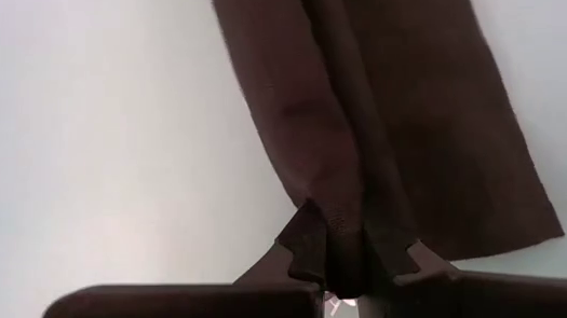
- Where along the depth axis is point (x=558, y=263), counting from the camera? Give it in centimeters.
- 10.3 centimeters.
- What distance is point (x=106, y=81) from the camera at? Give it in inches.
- 6.3 inches.
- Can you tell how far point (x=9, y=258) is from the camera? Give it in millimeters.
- 190 millimeters.
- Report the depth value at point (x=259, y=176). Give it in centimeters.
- 13.6 centimeters.
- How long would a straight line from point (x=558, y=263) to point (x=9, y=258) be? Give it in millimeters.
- 246 millimeters.
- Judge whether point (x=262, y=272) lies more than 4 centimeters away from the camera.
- Yes.
